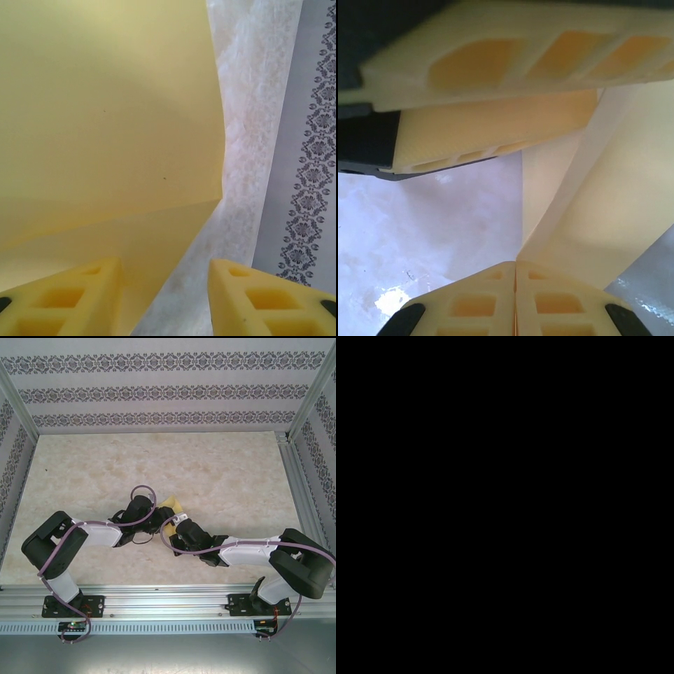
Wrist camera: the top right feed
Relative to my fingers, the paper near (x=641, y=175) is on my right.
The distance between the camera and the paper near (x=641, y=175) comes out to 12.2 cm.
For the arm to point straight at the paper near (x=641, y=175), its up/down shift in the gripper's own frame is 1.8 cm up.
